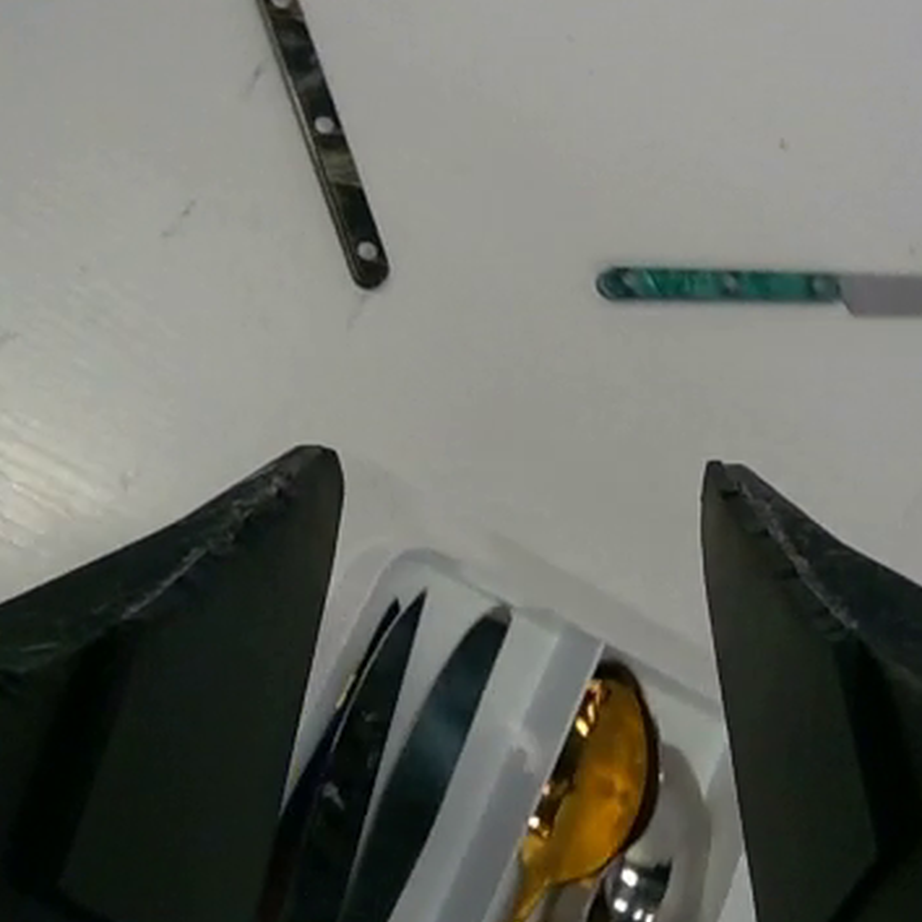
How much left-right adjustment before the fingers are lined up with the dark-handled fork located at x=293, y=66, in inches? 3.4 inches to the left to line up with the dark-handled fork located at x=293, y=66.
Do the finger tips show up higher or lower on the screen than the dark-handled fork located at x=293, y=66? In the photo, the finger tips appear lower than the dark-handled fork located at x=293, y=66.
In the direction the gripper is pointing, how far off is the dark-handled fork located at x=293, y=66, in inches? 8.7 inches ahead.
